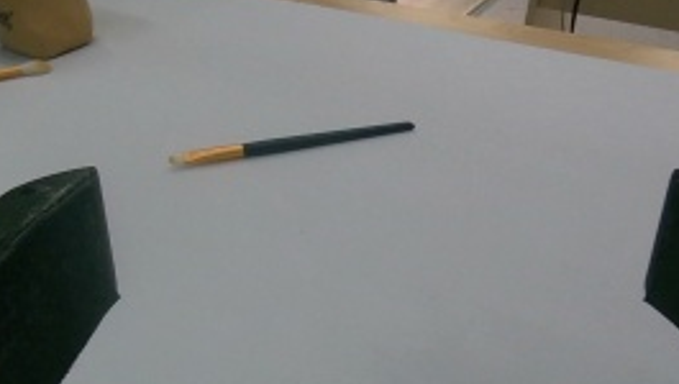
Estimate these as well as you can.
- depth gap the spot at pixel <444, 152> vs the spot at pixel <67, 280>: 0.25m
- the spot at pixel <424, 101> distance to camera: 0.39m
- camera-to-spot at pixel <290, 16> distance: 0.53m
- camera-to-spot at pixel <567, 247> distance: 0.26m
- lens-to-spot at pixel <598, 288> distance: 0.24m
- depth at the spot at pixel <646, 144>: 0.34m
